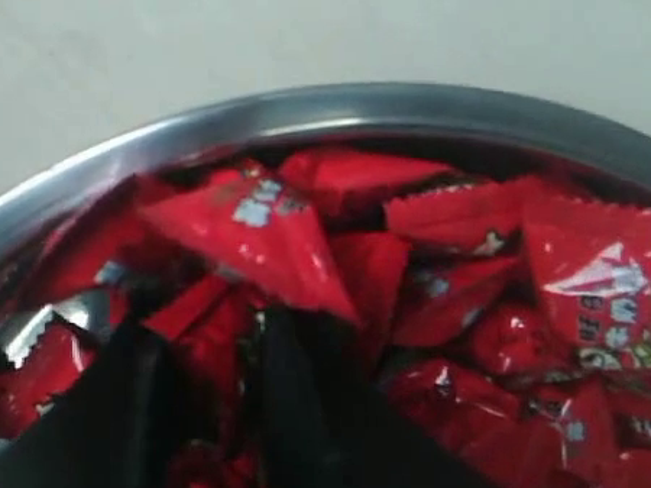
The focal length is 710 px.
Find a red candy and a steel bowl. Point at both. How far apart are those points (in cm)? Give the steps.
Red candy: pixel (243, 220), depth ~ 10.8 cm
Steel bowl: pixel (491, 132), depth ~ 11.8 cm
Gap across the image ~ 4.3 cm
Depth gap = 11.8 - 10.8 = 1.0 cm
Distance = sqrt(gap across the image**2 + depth gap**2) = sqrt(4.3**2 + 1.0**2) = 4.4 cm
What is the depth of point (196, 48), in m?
0.15
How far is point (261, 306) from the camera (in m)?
0.11
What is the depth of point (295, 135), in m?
0.12
